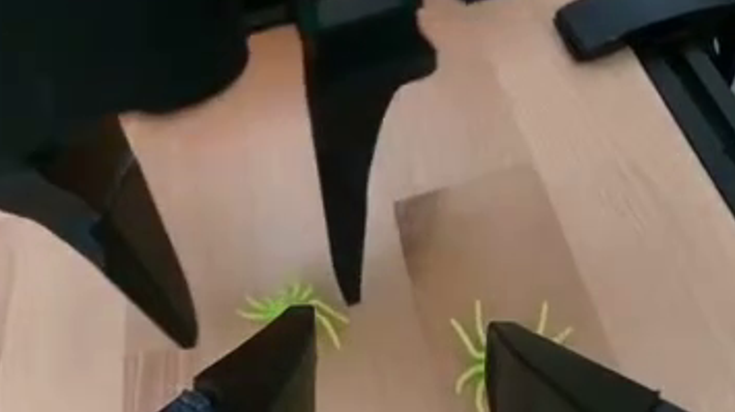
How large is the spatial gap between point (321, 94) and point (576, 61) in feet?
0.430

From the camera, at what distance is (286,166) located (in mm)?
241

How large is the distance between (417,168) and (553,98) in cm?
5.3

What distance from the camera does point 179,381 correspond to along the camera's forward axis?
0.199m

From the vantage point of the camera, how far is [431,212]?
0.215m

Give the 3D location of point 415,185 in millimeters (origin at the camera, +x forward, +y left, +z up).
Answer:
(223, -15, 7)

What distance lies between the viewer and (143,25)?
8.9cm

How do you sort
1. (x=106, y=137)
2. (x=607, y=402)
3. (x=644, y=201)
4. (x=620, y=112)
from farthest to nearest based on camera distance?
(x=620, y=112) > (x=644, y=201) > (x=106, y=137) > (x=607, y=402)

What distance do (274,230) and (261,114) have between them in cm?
5.7

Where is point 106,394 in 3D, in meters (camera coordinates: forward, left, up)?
(0.202, 0.081, -0.058)

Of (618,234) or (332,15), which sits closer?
(332,15)

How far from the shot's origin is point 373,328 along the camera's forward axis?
0.195 m

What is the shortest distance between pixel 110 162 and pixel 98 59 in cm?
8.7

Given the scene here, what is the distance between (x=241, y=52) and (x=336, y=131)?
0.153 ft

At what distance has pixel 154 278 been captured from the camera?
172 mm

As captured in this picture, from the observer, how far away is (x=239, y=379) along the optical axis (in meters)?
0.078

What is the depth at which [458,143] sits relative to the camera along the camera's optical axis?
0.753 feet

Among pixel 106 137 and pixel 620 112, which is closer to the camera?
pixel 106 137

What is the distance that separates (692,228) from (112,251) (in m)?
0.156

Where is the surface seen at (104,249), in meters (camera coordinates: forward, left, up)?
(0.158, 0.063, -0.010)

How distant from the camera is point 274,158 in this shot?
24.5cm

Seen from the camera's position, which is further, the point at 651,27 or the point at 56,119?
the point at 651,27

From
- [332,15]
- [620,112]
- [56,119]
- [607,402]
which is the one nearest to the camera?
[607,402]
